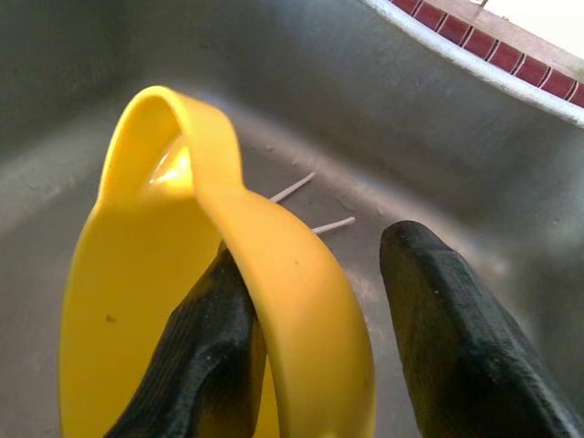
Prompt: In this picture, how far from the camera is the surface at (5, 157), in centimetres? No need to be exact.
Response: From the lens, the surface at (5, 157) is about 23cm away.

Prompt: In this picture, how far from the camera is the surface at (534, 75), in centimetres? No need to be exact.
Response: From the lens, the surface at (534, 75) is about 25cm away.

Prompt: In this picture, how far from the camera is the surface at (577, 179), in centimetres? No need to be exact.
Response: From the lens, the surface at (577, 179) is about 25cm away.

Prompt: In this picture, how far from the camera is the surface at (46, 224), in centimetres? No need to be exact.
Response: From the lens, the surface at (46, 224) is about 24cm away.

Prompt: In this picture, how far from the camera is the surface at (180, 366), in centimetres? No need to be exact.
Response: From the lens, the surface at (180, 366) is about 6cm away.

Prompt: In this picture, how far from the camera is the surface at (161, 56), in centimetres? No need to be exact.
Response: From the lens, the surface at (161, 56) is about 29cm away.

